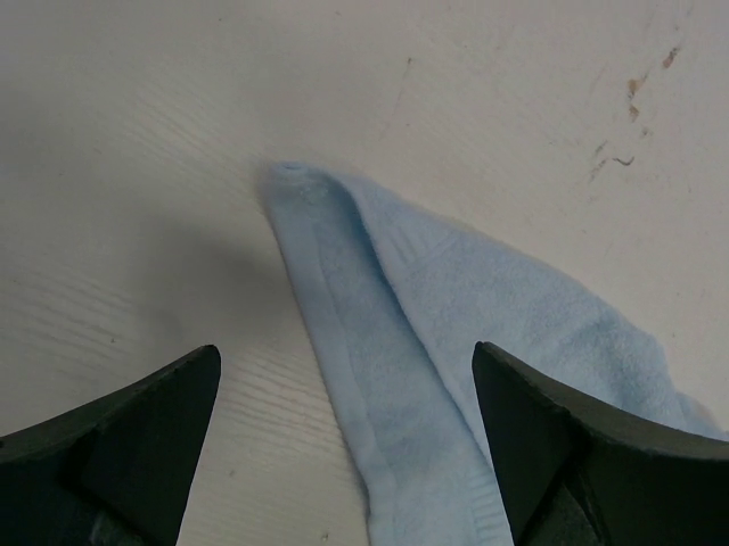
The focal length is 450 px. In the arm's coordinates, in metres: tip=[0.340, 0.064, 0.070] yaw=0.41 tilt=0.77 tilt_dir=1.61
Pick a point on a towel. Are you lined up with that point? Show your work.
Towel: at (401, 289)
Where the gripper would land if lowered straight down: (310, 314)
Offset right in the image ≈ 0.043 m
Offset up in the image ≈ 0.009 m
Image right, in the arm's axes = (cos(yaw), sin(yaw)) = (cos(0.41), sin(0.41)) = (0.917, 0.399)
Image up, in the arm's axes = (-sin(yaw), cos(yaw)) = (-0.399, 0.917)
Move = offset right × image right + offset up × image up = 0.043 × (0.917, 0.399) + 0.009 × (-0.399, 0.917) = (0.036, 0.025) m
Target = tip + move = (0.340, 0.064) + (0.036, 0.025) = (0.376, 0.089) m
Distance to move = √(0.036² + 0.025²) = 0.044 m
Lined up (within 0.02 m)? 0.044 ≥ 0.02, so no
